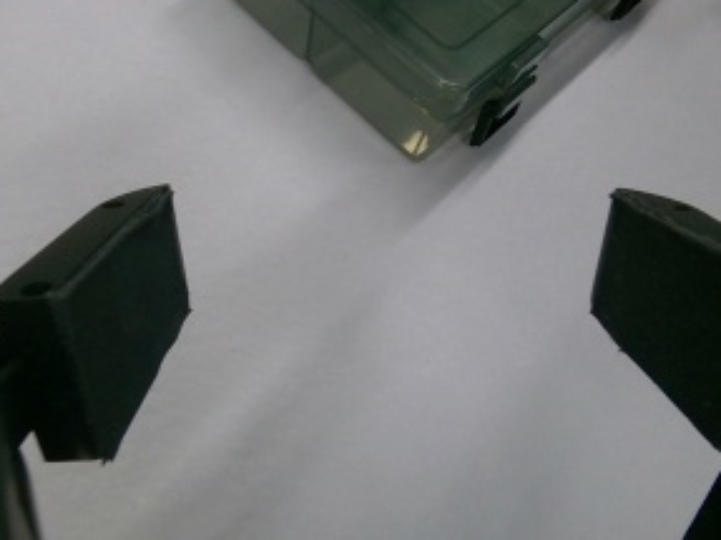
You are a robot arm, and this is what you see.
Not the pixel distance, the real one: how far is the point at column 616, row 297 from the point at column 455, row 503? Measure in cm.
10.2cm

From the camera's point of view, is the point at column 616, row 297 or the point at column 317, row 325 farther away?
The point at column 317, row 325

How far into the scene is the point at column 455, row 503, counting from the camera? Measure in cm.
17.1cm

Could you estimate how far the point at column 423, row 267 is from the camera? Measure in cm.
20.1cm

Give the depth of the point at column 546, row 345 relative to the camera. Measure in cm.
19.7cm

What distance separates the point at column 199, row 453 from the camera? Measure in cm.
16.3cm

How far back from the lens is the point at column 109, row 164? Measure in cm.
19.4cm

